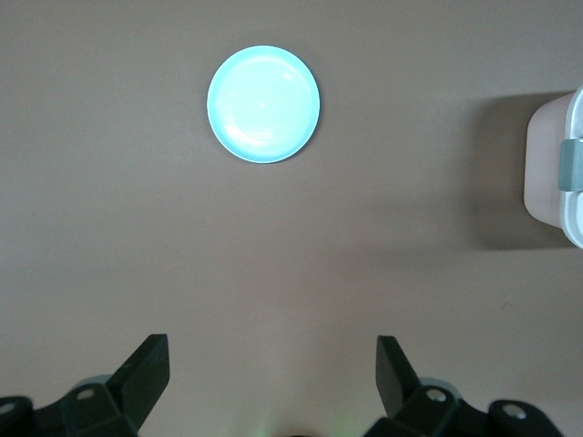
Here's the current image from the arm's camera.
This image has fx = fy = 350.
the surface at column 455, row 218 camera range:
0.61m.
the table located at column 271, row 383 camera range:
0.67m.
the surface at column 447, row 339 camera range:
0.64m.
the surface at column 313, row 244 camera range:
0.63m.
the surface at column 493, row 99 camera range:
0.57m.
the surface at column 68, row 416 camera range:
0.10m.
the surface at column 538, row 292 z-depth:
0.62m.
